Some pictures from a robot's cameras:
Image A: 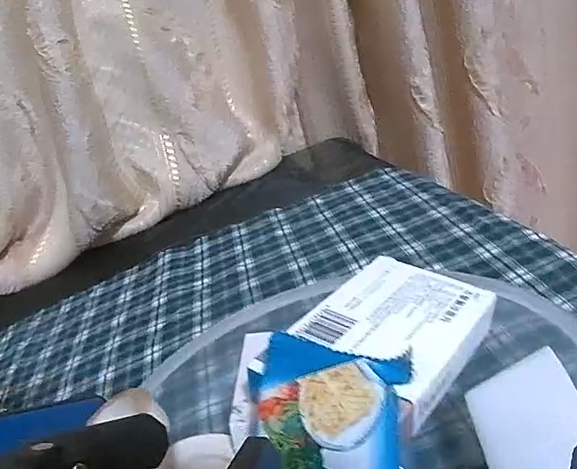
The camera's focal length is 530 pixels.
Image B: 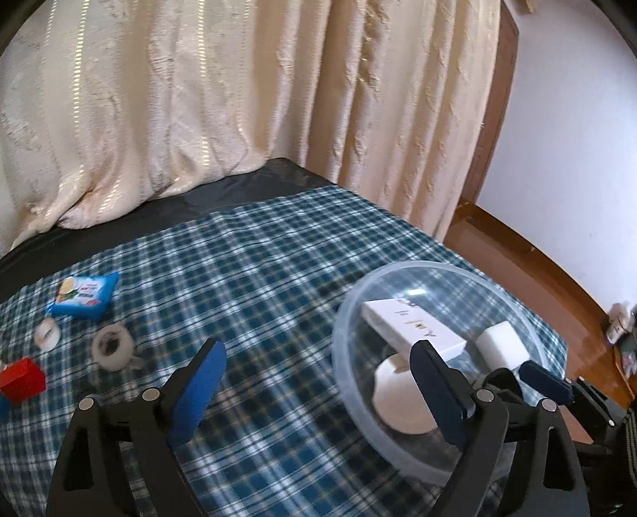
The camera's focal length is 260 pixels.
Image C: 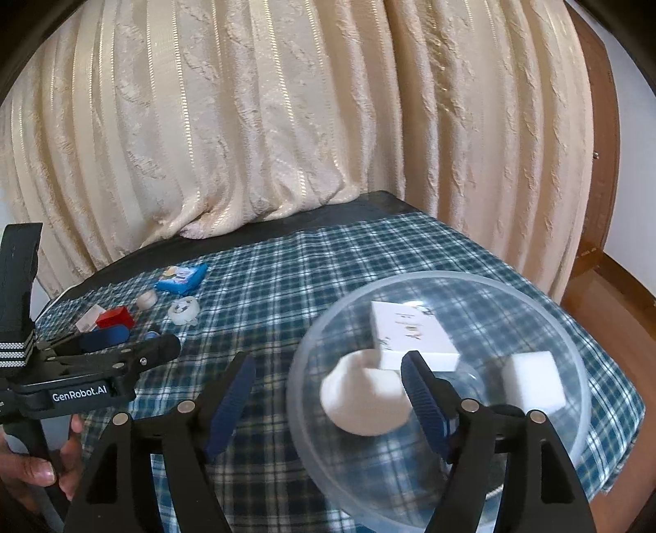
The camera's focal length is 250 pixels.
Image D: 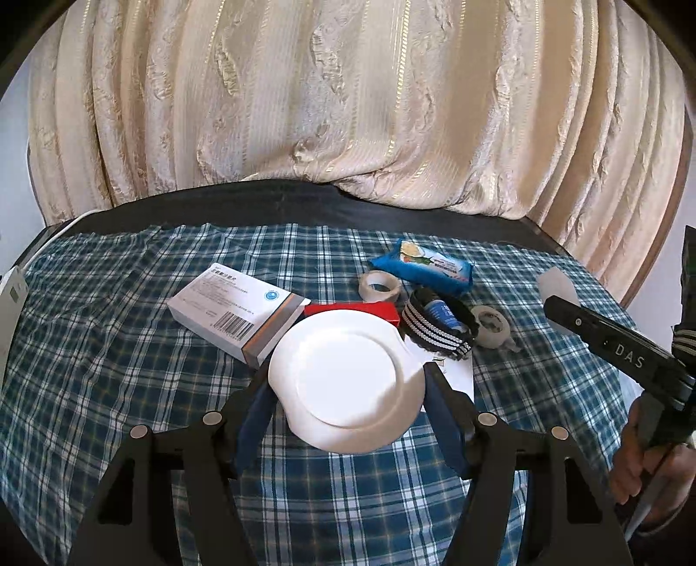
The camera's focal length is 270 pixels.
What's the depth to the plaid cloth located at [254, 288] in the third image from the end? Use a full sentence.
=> From where the picture was taken, the plaid cloth located at [254, 288] in the third image from the end is about 0.250 metres away.
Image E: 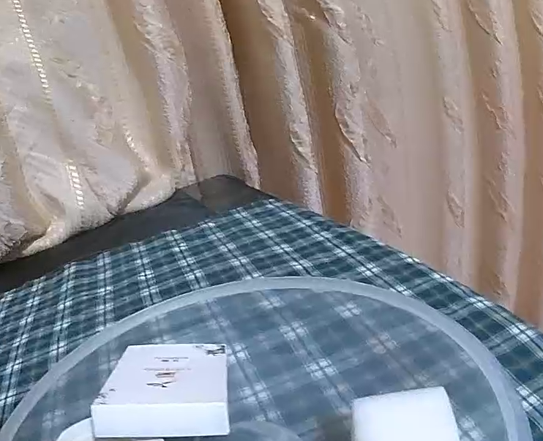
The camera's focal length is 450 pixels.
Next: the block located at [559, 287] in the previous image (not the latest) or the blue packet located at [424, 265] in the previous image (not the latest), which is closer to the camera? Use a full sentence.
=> From the camera's viewpoint, the closer of the block located at [559, 287] in the previous image (not the latest) and the blue packet located at [424, 265] in the previous image (not the latest) is the block.
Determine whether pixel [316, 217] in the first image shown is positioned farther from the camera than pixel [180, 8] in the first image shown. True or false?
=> false
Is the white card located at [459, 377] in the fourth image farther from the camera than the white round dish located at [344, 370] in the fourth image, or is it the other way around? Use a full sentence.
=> Comparing how far the white card located at [459, 377] in the fourth image and the white round dish located at [344, 370] in the fourth image are from the camera, the farther is the white card.
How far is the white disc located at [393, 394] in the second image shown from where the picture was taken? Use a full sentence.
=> From where the picture was taken, the white disc located at [393, 394] in the second image shown is about 0.156 metres away.
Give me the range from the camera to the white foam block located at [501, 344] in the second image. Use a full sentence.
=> The distance from the camera to the white foam block located at [501, 344] in the second image is 0.193 metres.
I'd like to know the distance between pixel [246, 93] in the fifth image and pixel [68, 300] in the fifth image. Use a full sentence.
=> The real-world distance between pixel [246, 93] in the fifth image and pixel [68, 300] in the fifth image is approximately 0.405 metres.
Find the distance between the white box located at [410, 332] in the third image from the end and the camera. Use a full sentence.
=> The range from the camera to the white box located at [410, 332] in the third image from the end is 0.176 metres.
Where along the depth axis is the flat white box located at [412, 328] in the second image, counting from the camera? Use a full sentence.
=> The flat white box located at [412, 328] in the second image lies at roughly 0.191 metres from the camera.
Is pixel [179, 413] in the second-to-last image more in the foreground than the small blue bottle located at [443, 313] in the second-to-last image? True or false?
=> true
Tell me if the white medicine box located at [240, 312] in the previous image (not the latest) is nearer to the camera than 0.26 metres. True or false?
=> true
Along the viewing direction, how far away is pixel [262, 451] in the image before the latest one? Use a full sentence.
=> From the lens, pixel [262, 451] in the image before the latest one is about 0.129 metres away.
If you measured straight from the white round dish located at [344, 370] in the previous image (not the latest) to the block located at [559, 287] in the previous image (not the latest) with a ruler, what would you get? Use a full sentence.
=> The distance from the white round dish located at [344, 370] in the previous image (not the latest) to the block located at [559, 287] in the previous image (not the latest) is 0.193 metres.
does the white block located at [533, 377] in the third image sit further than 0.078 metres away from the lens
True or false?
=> true
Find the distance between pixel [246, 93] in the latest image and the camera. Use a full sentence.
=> Along the camera's viewing axis, pixel [246, 93] in the latest image is 0.647 metres out.
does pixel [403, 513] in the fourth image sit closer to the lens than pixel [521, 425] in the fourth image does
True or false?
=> true
